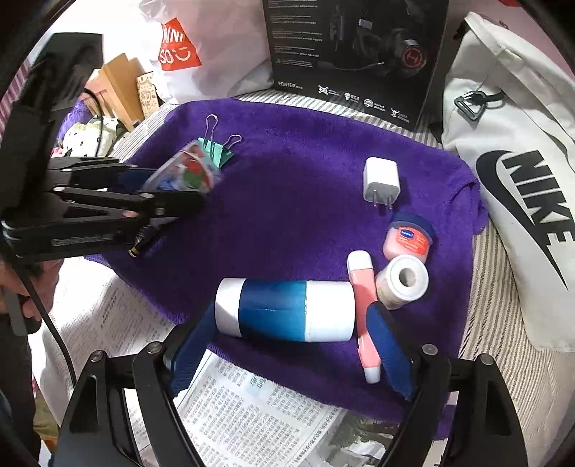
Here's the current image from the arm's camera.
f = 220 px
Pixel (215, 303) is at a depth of 4.4 in.
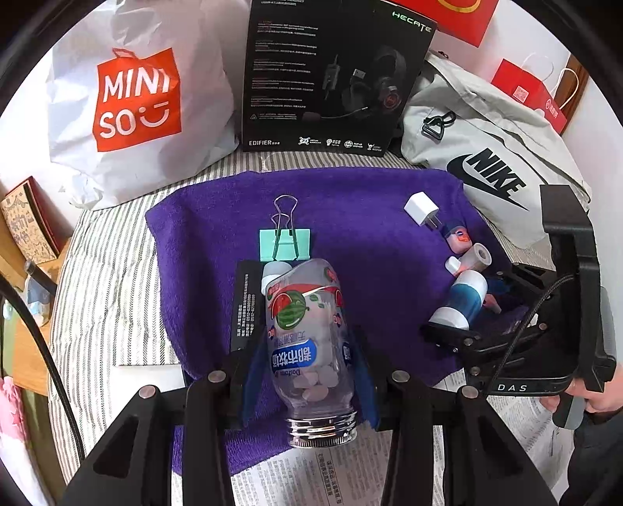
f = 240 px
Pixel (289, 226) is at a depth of 8.6 in.
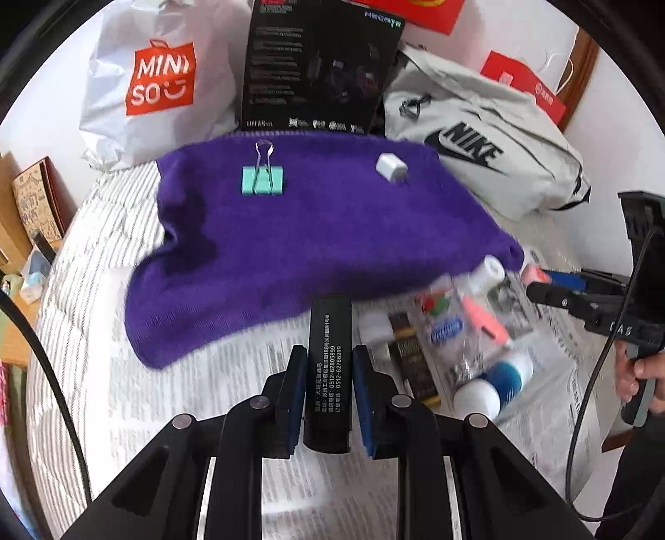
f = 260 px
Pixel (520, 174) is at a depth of 10.8 in.
